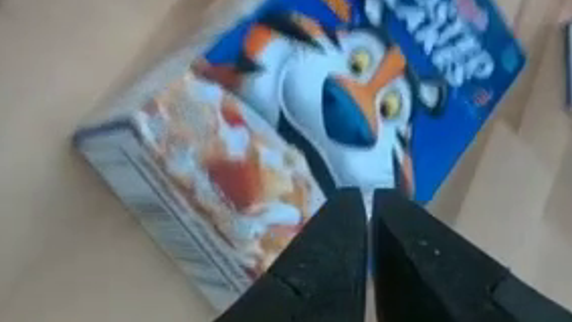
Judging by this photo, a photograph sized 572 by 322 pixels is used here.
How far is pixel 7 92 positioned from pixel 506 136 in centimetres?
18.9

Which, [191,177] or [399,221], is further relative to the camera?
[191,177]

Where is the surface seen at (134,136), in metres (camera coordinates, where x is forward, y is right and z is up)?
(0.135, -0.031, 0.005)

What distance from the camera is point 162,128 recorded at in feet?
0.449

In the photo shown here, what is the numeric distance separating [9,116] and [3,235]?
2.8 centimetres

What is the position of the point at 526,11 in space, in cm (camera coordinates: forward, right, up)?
(27.8, 10.5, 6.5)

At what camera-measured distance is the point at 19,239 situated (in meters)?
0.160

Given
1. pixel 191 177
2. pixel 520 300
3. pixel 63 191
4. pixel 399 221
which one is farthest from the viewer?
pixel 63 191

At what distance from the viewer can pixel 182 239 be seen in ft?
0.524

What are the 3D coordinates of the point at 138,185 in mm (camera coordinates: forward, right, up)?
(154, -34, -5)

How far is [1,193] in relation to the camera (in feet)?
0.520

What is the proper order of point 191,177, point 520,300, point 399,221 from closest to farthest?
point 520,300 < point 399,221 < point 191,177

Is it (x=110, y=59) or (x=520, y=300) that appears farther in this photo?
(x=110, y=59)

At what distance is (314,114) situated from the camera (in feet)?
0.520

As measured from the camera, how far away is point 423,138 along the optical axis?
0.179 m

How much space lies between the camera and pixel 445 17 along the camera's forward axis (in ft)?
0.618

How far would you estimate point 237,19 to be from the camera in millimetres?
151

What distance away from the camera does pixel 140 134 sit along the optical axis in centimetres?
13.5

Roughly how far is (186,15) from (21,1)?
0.045m

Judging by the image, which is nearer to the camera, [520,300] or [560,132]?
[520,300]

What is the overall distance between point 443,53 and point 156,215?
9.2 cm

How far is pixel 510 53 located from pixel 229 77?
0.104 m
